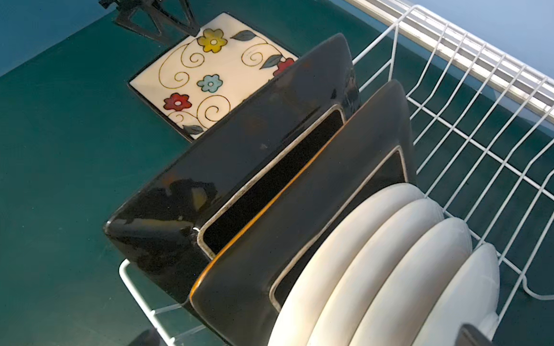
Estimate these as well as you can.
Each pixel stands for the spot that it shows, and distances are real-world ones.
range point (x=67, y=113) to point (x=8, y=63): 7.5 inches.
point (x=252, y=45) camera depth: 21.1 inches.
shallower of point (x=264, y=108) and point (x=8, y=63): Point (x=264, y=108).
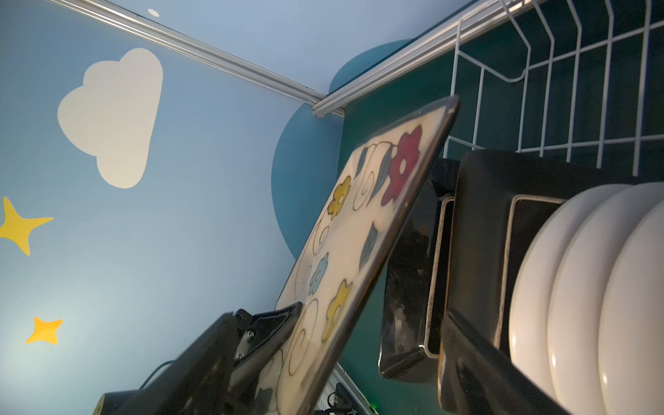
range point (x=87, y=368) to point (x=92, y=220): 12.4 inches.
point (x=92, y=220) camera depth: 20.7 inches.
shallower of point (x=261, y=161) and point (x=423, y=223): Point (x=423, y=223).
